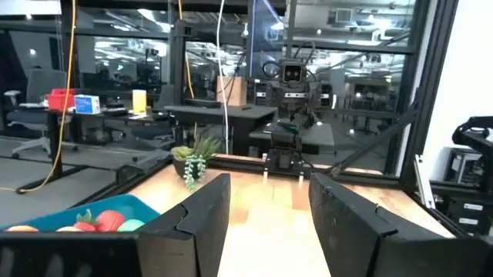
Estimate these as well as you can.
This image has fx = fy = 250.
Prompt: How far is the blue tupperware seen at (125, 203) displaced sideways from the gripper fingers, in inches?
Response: 8.6 inches left

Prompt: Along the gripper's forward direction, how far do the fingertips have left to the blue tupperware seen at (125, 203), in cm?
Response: about 25.9 centimetres

